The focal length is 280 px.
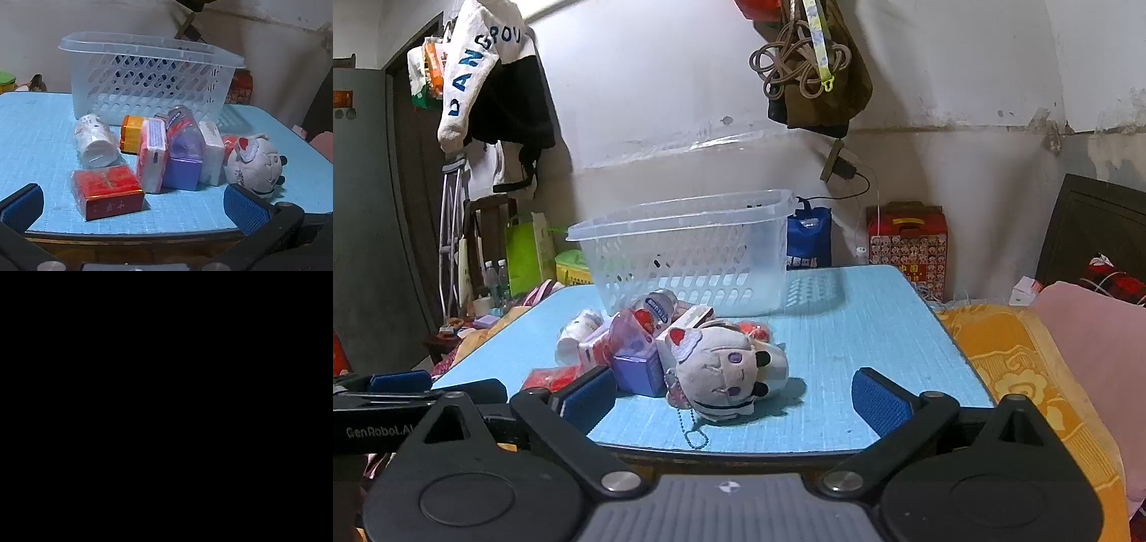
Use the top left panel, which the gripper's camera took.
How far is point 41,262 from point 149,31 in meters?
1.186

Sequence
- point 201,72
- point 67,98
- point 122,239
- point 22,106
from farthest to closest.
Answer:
point 67,98
point 22,106
point 201,72
point 122,239

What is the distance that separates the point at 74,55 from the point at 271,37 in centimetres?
113.6

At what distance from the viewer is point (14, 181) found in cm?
26.0

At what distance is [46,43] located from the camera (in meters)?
1.083

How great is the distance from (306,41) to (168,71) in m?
1.199

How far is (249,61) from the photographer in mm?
1264

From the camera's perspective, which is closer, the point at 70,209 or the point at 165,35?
the point at 70,209

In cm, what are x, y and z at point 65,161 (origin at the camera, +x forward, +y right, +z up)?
(31.6, -11.9, -3.2)

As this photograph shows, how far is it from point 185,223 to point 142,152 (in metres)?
0.080

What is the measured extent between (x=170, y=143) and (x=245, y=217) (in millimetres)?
175

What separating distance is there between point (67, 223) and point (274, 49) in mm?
1299

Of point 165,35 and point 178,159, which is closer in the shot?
point 178,159

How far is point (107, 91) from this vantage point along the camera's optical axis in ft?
1.312

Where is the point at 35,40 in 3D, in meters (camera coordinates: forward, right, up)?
(1.069, -0.568, 0.414)

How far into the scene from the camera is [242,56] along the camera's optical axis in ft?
4.094

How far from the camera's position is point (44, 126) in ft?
1.283

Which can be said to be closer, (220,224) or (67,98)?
(220,224)

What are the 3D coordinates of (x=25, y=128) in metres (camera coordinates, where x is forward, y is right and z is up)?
(0.374, -0.208, 0.009)

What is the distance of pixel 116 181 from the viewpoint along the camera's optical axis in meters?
0.258

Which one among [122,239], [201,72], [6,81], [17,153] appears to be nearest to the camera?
[122,239]

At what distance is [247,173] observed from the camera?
273mm

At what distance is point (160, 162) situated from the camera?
27.1 centimetres
